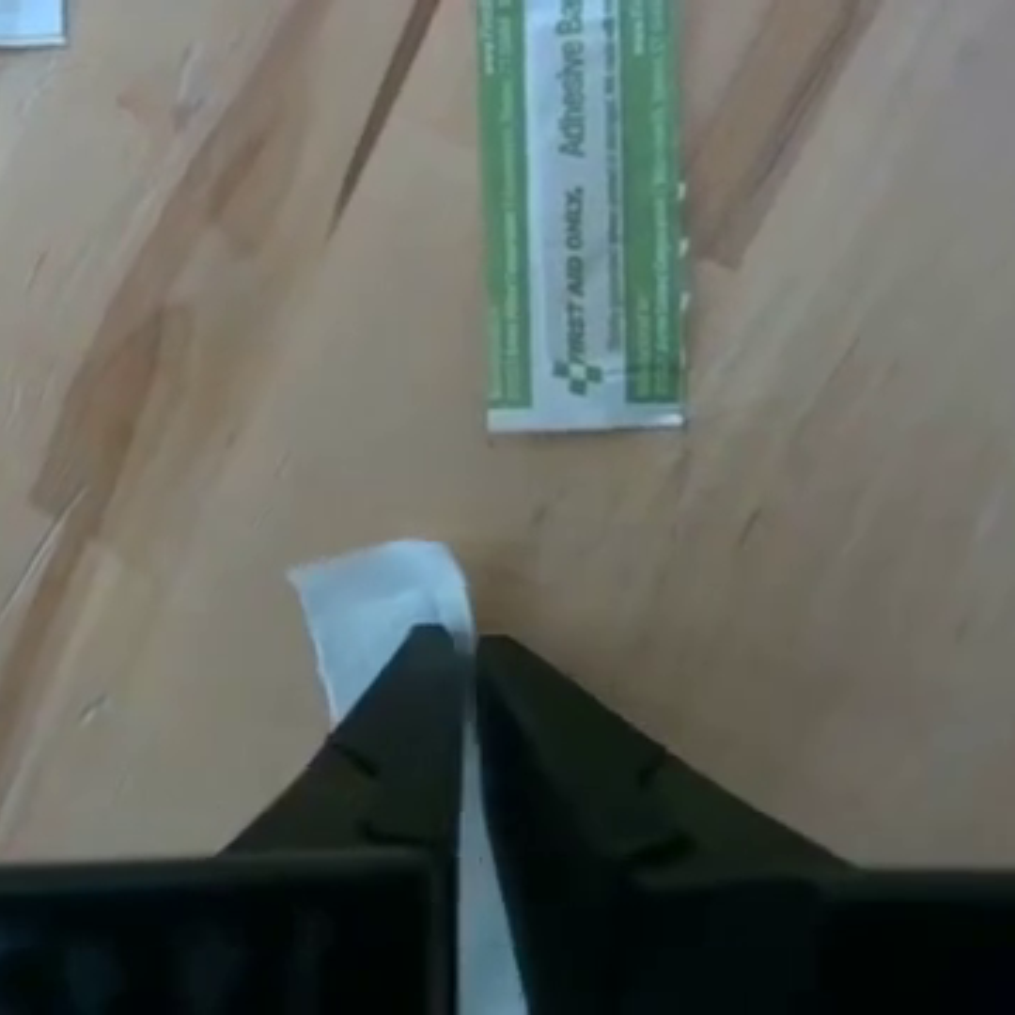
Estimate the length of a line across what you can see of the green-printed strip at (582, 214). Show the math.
True size ~ 2.1 cm
Opposite edges: (485, 217), (679, 213)
Size in the image = sqrt((679 - 485)**2 + (217 - 213)**2) = 194 px
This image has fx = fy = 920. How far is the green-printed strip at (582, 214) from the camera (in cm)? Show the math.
Distance from the camera = focal length * true size / size in the image = 920 * 2.1 / 194 = 10.0 cm
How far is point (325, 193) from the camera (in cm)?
10.7
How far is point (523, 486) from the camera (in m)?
0.106
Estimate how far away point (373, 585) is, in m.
0.111
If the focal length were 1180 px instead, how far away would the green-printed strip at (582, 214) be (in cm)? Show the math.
Distance from the camera = focal length * true size / size in the image = 1180 * 2.1 / 194 = 12.8 cm
